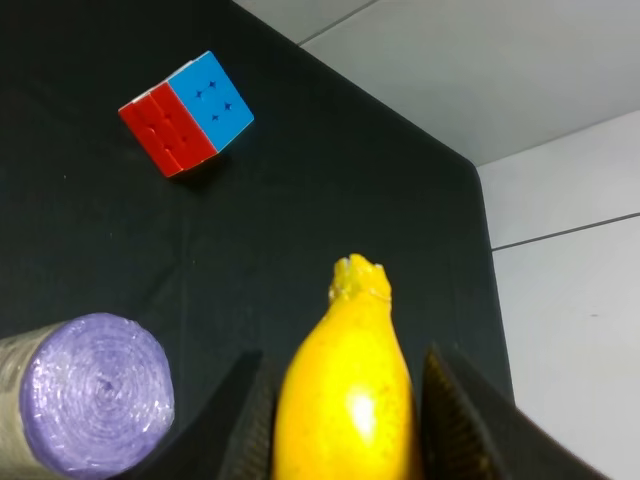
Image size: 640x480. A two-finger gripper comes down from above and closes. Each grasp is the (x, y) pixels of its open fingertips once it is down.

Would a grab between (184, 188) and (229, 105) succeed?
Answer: Yes

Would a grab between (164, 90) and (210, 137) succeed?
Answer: No

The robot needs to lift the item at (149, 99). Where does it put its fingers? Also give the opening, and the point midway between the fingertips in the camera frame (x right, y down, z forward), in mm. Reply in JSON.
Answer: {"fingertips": [[151, 67], [218, 163]], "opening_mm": 77, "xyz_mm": [-92, -83, 421]}

